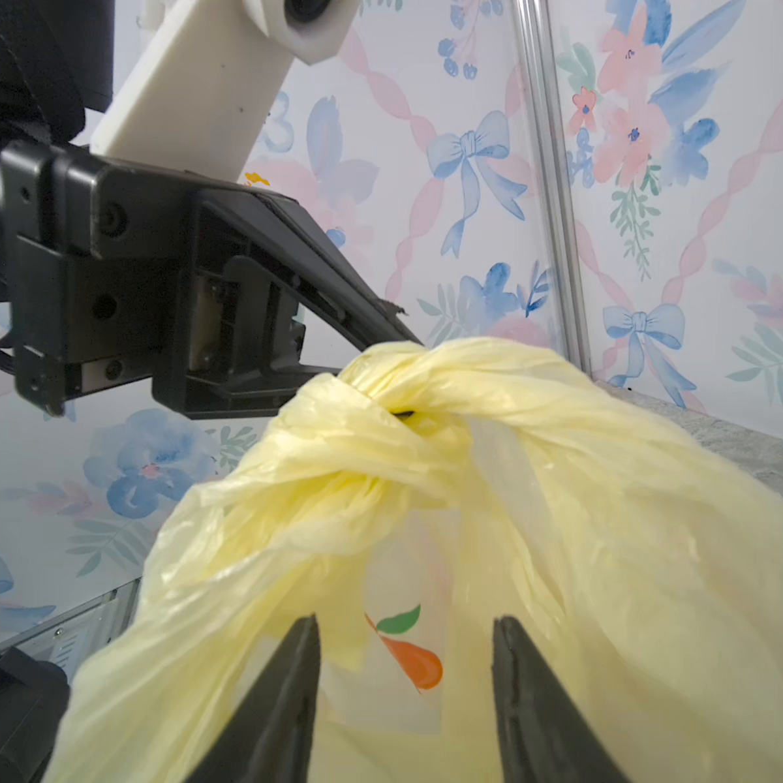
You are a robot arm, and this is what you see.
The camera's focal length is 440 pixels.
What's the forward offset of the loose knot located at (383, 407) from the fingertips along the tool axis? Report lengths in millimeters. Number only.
39

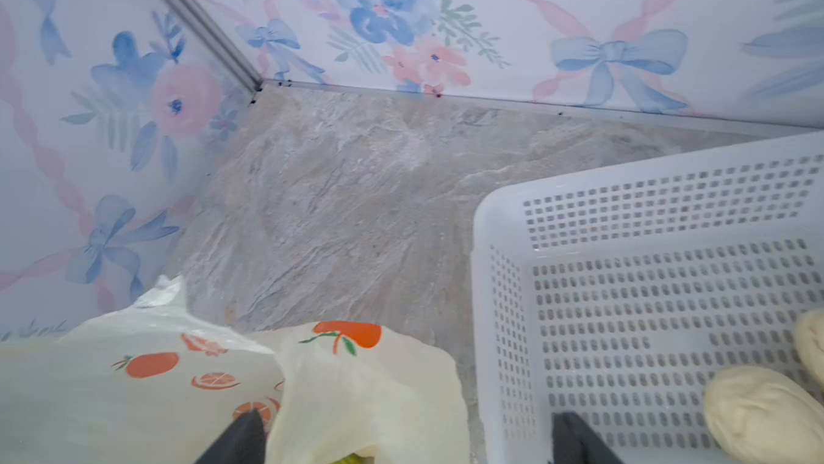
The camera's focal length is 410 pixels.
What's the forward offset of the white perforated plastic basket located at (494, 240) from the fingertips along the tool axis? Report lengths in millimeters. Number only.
302

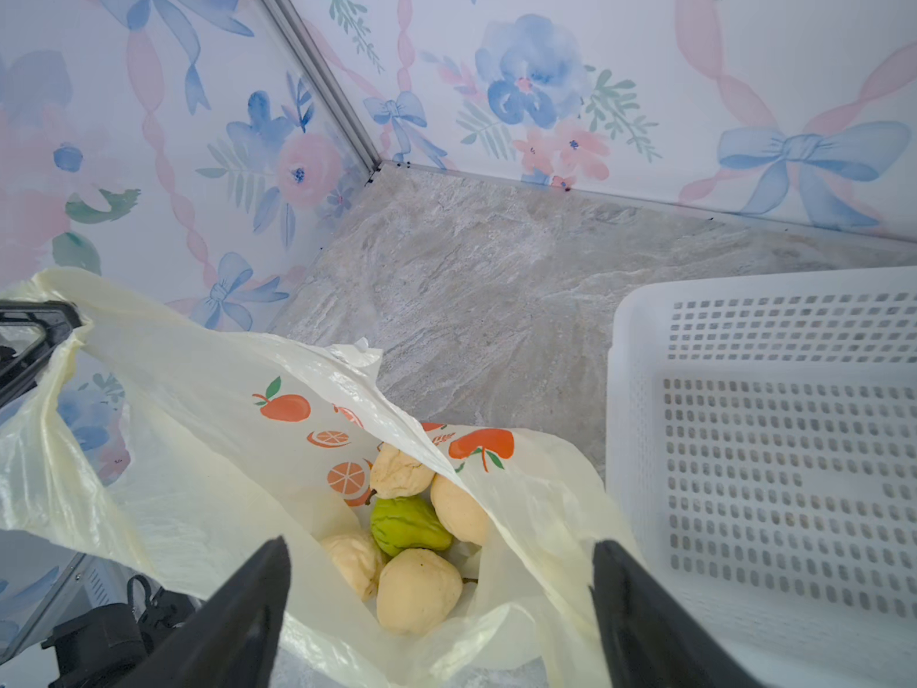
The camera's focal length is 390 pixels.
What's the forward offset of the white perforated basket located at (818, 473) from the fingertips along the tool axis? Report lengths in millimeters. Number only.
195

